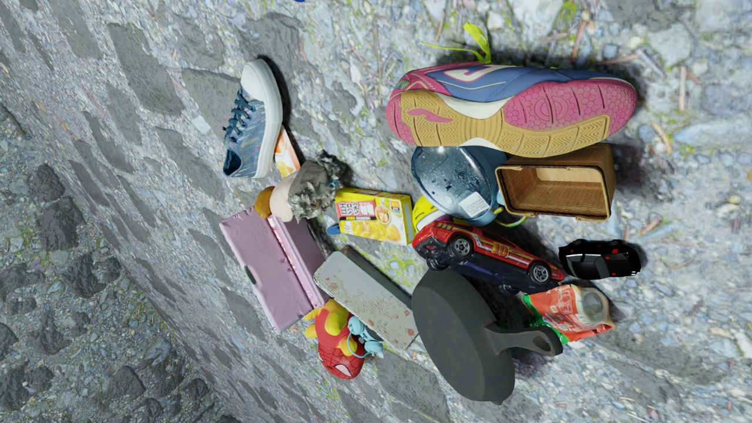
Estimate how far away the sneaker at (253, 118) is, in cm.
88.5
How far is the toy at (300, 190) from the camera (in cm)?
88.3
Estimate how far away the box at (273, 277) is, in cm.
99.0
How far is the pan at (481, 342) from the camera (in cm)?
78.3
